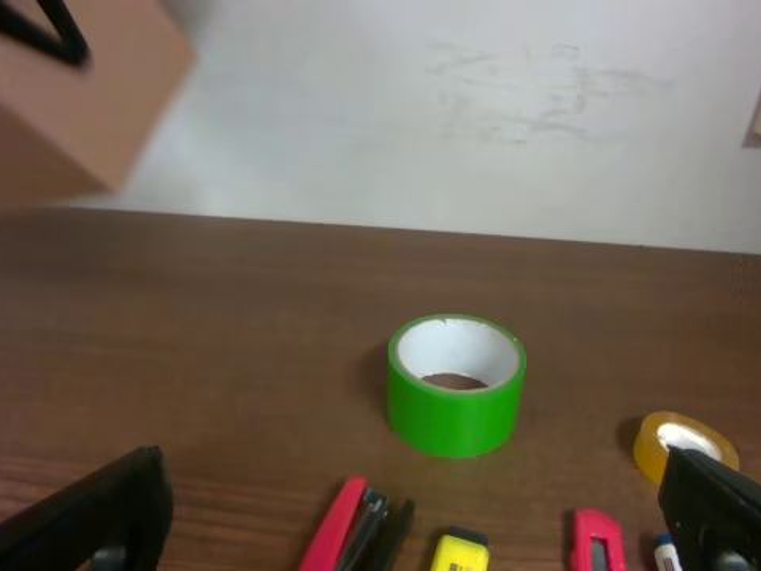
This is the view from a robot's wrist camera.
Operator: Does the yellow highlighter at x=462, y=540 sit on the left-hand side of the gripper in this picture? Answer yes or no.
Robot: no
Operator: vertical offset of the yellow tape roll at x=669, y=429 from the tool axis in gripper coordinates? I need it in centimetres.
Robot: Move the gripper 14.8 centimetres down.
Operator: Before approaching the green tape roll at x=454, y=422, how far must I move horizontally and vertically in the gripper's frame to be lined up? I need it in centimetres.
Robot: Move the gripper 1.9 centimetres right and 12.9 centimetres down.
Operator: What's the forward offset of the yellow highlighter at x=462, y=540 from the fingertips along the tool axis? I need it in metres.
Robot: 0.108 metres or so.
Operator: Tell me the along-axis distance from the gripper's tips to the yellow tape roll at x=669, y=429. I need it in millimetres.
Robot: It's 187 millimetres.
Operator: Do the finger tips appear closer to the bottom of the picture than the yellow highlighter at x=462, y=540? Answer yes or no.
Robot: No.
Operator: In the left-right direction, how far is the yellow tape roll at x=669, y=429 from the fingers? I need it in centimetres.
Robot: 15.7 centimetres right, approximately.
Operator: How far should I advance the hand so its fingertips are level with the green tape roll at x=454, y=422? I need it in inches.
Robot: Roughly 6.7 inches ahead of the tips.
